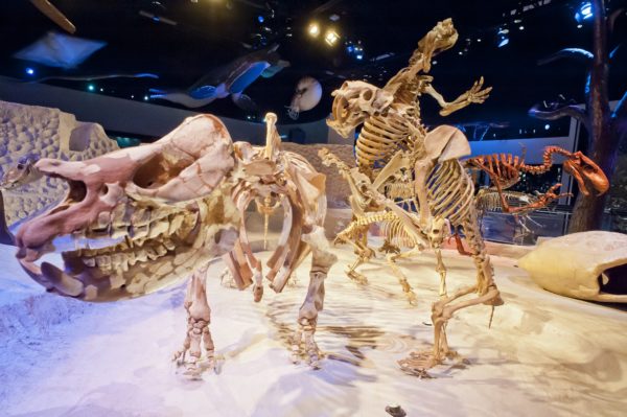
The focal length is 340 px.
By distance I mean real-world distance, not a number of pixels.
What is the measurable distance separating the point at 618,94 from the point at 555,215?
280 cm

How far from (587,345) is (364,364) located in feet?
7.13

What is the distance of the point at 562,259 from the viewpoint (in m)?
4.38

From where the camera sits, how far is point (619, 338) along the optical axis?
320 cm

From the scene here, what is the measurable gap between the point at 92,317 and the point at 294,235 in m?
2.15

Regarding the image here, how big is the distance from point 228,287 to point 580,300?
15.1 feet

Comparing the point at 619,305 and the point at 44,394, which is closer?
the point at 44,394

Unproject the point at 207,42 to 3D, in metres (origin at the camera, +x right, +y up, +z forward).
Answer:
(-1.80, 2.82, 5.75)

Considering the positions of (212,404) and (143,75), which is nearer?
(212,404)

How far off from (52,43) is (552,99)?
28.8 ft

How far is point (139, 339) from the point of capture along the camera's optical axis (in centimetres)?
281

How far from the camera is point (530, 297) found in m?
4.38

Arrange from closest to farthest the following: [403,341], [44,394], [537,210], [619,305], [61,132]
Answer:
[44,394], [403,341], [619,305], [61,132], [537,210]

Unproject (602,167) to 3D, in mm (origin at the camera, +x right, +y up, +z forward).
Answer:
(5651, 797, 6621)

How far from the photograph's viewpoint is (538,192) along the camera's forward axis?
686cm

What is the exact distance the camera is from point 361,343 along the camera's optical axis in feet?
10.3

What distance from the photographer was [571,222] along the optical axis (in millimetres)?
6820

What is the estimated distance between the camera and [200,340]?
95.1 inches

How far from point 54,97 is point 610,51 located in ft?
32.8

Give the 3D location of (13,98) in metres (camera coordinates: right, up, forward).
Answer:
(-4.12, 1.50, 4.64)

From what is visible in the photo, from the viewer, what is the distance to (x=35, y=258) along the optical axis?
1.03 m

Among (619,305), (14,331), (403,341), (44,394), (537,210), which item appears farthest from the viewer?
(537,210)
